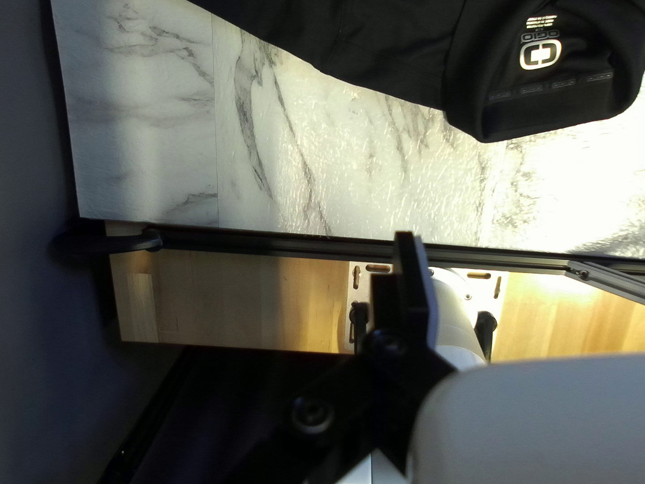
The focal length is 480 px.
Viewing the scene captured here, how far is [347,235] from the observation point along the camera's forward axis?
55.1cm

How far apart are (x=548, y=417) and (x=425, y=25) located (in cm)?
46.7

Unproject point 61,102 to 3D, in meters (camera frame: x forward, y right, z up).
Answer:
(0.531, -0.274, 0.147)

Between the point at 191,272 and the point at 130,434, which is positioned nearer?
the point at 191,272

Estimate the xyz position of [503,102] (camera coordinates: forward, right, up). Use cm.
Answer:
(47.6, 18.1, 13.9)

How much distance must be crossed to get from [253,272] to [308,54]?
0.254 metres

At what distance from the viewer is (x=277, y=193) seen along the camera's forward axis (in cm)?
54.1

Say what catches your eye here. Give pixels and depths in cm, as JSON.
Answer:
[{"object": "collar", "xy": [548, 100], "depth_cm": 47.2}]

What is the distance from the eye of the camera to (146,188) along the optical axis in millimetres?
550

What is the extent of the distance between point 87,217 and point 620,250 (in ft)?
1.987

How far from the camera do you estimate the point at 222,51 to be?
19.44 inches

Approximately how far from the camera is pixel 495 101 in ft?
1.565

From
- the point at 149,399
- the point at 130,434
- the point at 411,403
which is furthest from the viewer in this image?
the point at 149,399

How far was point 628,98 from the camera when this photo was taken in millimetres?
457

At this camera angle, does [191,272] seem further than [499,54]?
Yes

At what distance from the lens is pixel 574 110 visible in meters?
0.472

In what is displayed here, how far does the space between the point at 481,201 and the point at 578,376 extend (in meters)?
0.477

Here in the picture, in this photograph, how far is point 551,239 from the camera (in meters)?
0.532
